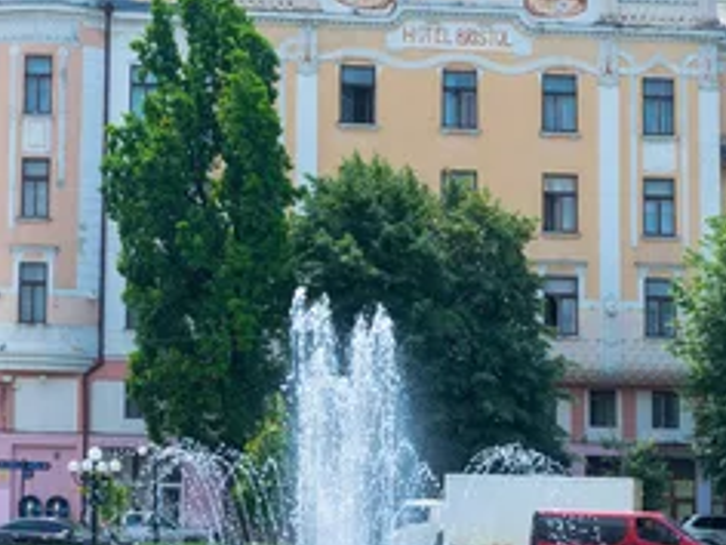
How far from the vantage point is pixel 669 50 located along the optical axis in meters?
56.9

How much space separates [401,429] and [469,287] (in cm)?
427

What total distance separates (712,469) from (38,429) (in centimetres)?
1714

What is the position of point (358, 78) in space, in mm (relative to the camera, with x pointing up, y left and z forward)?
(5184, 128, 55561)

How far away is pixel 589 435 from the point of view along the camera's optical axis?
5615cm

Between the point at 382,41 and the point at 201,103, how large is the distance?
361 inches

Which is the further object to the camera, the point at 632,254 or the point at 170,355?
the point at 632,254

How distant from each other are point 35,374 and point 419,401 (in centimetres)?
1098

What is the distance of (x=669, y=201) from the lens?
57113 mm

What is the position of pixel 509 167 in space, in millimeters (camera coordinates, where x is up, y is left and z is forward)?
(2834, -3949, 56482)

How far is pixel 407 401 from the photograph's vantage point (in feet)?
160

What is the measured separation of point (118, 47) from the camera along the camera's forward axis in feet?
180

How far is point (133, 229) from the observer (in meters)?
47.1

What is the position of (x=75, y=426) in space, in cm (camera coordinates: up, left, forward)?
(-399, 746, 5354)

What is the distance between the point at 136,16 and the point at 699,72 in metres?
15.3

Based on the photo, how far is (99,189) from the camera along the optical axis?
52.0 m

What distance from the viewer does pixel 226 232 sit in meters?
47.1

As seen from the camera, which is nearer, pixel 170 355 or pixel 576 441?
pixel 170 355

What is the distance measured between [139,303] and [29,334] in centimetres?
786

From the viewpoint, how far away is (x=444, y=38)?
5587 centimetres
